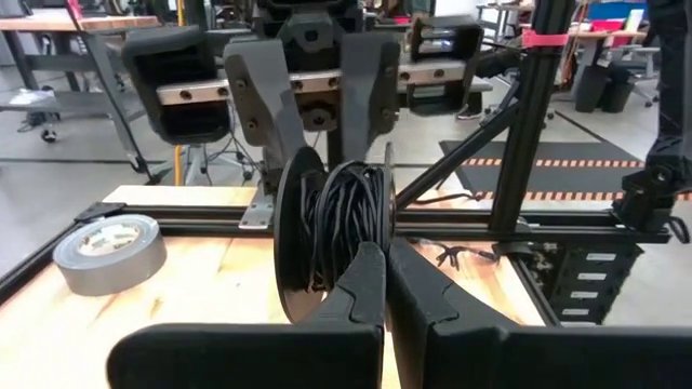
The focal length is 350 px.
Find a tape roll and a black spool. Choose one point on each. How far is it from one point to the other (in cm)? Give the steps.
Tape roll: pixel (109, 257), depth ≈ 50.4 cm
Black spool: pixel (316, 227), depth ≈ 12.9 cm
Difference across the image ≈ 34.4 cm
Depth difference = 50.4 − 12.9 = 37.5 cm
Straight-line distance = √(difference across the image² + depth difference²) = √(34.4² + 37.5²) = 50.9 cm
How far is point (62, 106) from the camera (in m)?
2.57
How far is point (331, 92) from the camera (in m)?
0.19
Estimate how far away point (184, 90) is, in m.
0.17
